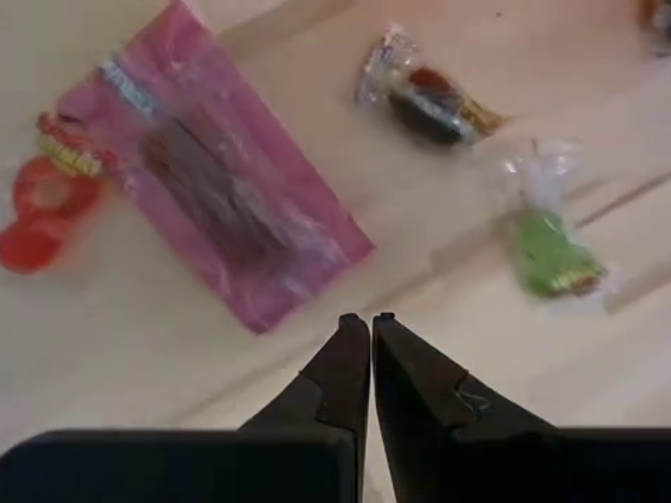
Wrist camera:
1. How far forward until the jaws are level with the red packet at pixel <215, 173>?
2.8in
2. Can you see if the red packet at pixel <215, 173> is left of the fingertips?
yes
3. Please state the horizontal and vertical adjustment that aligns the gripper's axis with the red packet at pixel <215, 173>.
left: 2.1in, then up: 1.1in
